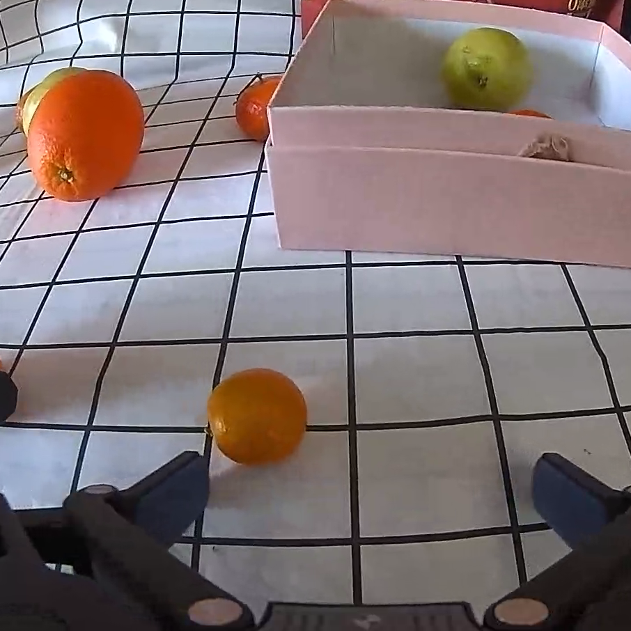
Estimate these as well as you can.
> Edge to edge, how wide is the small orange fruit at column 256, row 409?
30 millimeters.
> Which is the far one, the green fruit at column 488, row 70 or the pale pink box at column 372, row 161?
The green fruit.
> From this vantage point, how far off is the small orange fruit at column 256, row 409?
145 millimeters.
